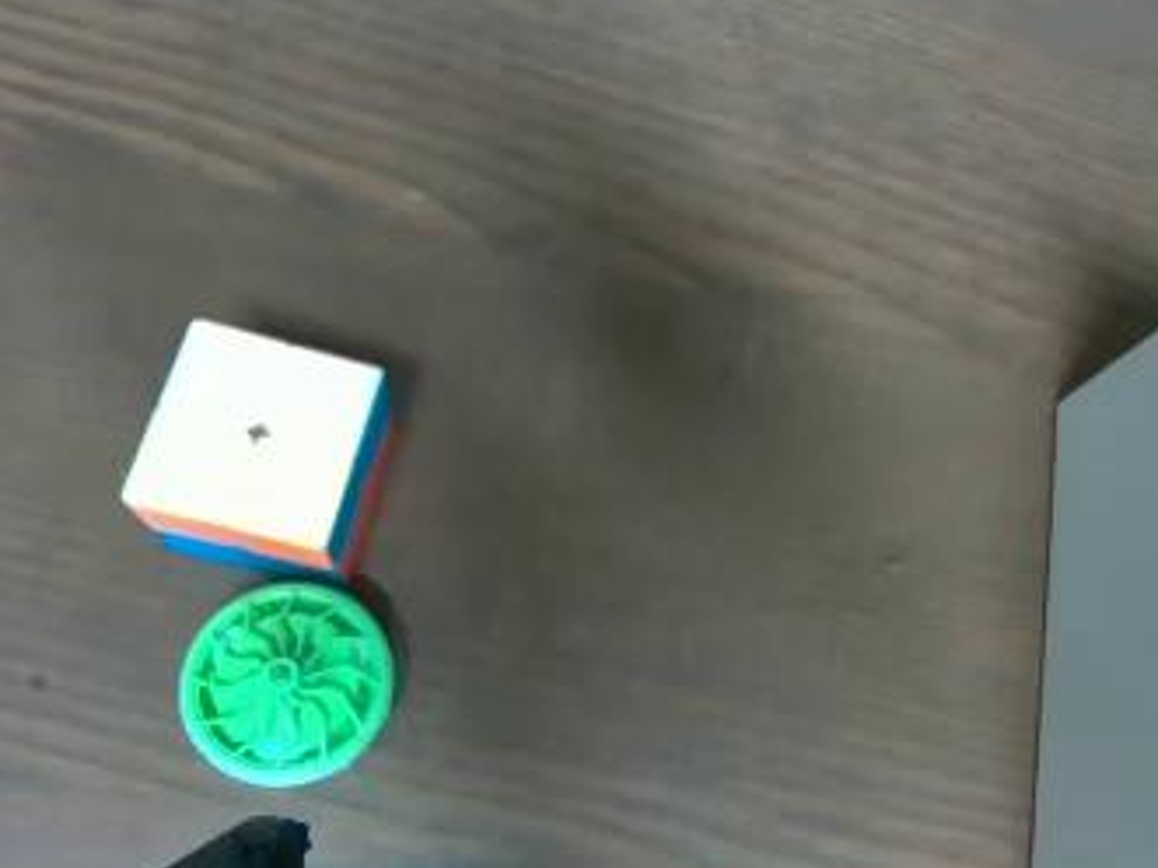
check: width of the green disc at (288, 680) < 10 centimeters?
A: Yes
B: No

A

